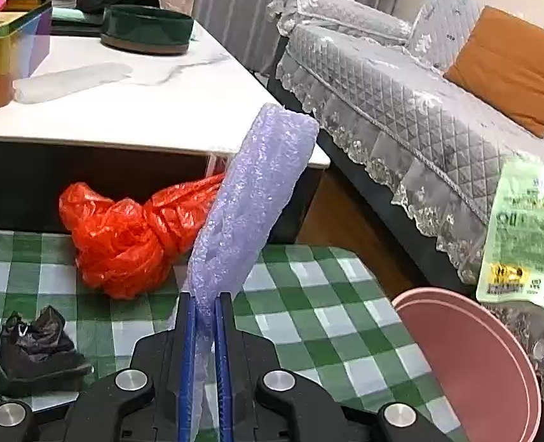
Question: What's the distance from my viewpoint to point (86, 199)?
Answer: 25.9 centimeters.

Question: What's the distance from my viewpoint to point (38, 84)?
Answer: 29.8 centimeters.

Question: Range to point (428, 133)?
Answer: 88.8 centimeters.

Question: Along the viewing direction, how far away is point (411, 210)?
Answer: 90.9 centimeters.

